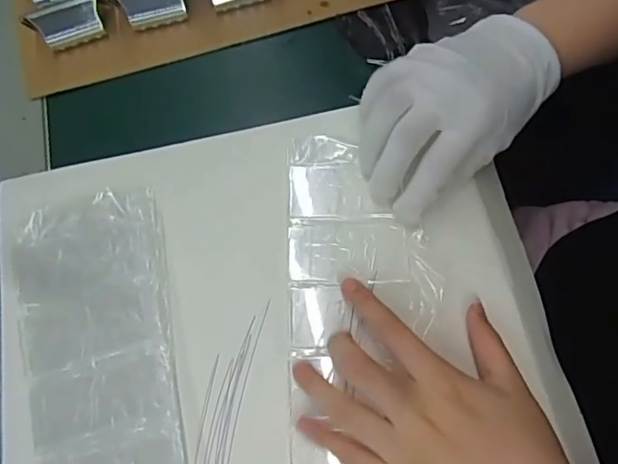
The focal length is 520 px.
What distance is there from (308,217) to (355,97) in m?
0.106

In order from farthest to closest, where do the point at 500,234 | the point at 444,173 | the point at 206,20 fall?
1. the point at 206,20
2. the point at 500,234
3. the point at 444,173

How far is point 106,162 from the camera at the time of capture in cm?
39.7

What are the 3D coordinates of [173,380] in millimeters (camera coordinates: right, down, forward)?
(-86, 94, 328)

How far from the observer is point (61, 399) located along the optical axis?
32.3 cm

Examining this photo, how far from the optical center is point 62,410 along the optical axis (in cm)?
32.1

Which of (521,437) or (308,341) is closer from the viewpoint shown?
(521,437)

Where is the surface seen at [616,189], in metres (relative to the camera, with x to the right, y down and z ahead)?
(0.308, -0.043, 0.521)

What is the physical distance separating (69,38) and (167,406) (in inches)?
11.94

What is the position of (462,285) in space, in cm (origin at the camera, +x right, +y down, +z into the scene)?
(10.2, 3.6, 34.4)

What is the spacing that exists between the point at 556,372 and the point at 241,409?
0.675 feet

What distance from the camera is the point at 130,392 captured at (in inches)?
12.74

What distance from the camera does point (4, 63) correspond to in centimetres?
43.4

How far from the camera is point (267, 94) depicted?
406 millimetres

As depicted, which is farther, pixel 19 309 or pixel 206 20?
pixel 206 20

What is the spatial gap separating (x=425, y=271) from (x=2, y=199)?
31.3cm

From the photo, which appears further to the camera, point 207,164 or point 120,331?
point 207,164

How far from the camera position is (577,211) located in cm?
49.2

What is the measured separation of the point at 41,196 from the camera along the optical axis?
0.386m

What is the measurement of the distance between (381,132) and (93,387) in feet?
0.798

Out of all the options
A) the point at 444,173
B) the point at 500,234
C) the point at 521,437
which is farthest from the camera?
the point at 500,234

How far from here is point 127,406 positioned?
0.320m

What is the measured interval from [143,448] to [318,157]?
0.729 ft
